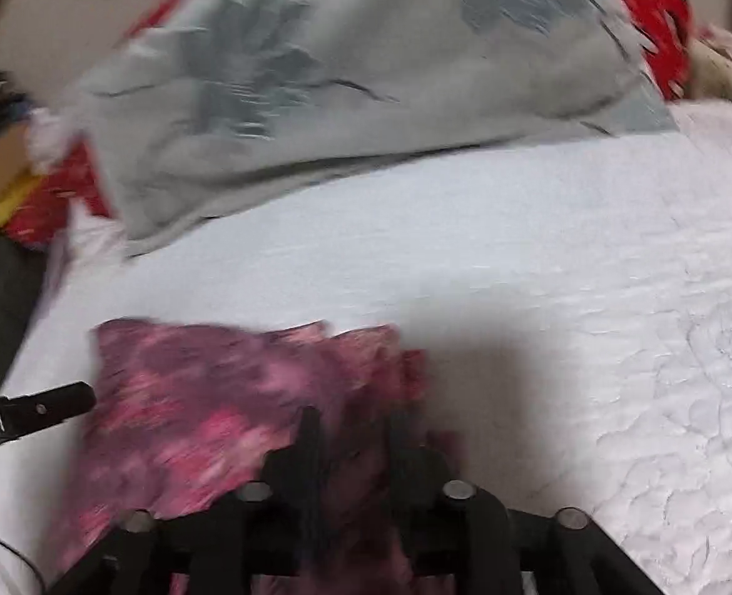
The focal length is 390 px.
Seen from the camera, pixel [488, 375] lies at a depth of 168 millimeters.
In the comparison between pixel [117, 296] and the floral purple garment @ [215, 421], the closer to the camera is the floral purple garment @ [215, 421].
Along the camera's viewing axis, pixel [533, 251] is 203 millimeters out.
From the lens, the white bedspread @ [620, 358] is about 146 millimeters away.
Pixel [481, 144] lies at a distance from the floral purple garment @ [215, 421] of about 278 millimeters.
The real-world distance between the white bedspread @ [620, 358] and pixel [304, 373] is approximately 144 millimeters.
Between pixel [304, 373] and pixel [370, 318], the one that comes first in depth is pixel [304, 373].
